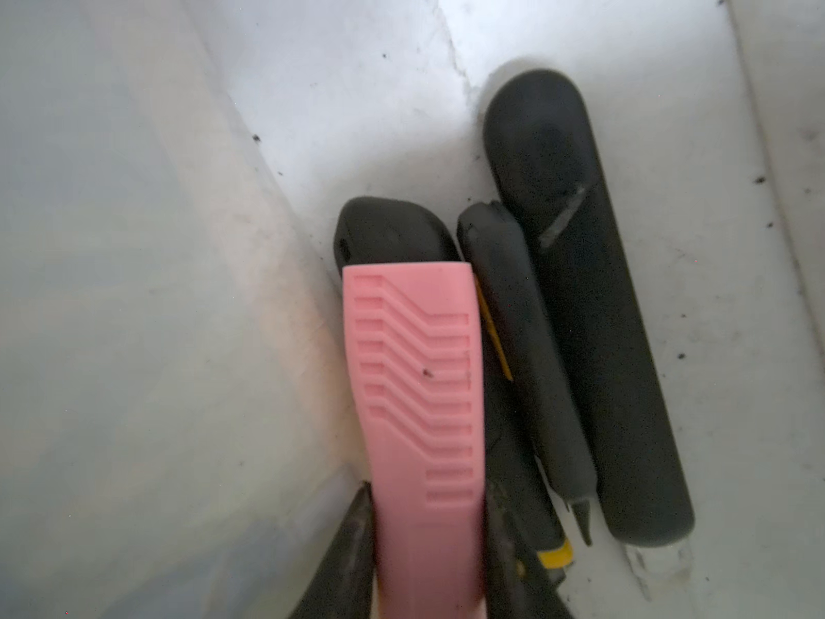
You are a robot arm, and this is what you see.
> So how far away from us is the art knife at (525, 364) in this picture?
around 10.7 centimetres
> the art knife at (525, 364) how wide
around 1.6 centimetres
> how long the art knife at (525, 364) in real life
around 10.5 centimetres
